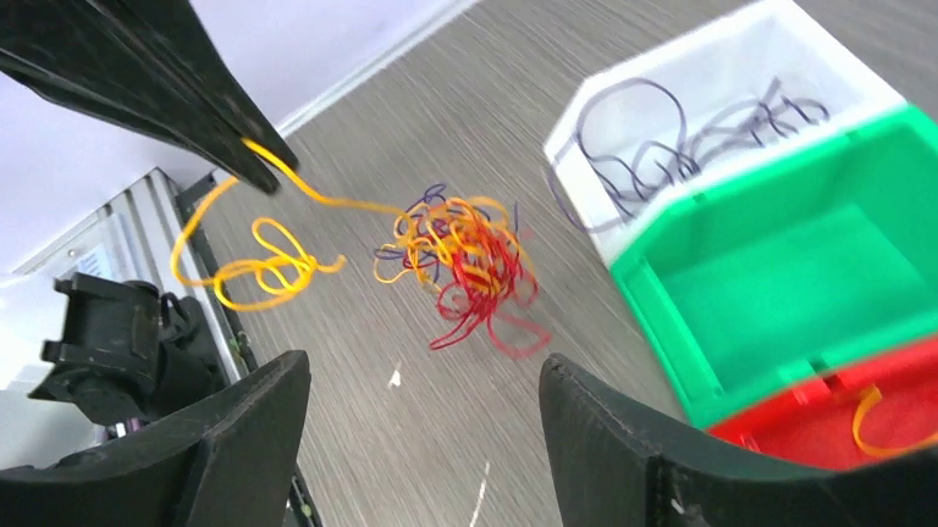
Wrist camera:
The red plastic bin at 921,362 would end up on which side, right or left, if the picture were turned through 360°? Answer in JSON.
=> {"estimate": "right"}
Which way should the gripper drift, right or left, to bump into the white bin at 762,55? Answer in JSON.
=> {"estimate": "right"}
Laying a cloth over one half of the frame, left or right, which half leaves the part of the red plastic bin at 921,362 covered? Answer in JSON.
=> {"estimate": "right"}
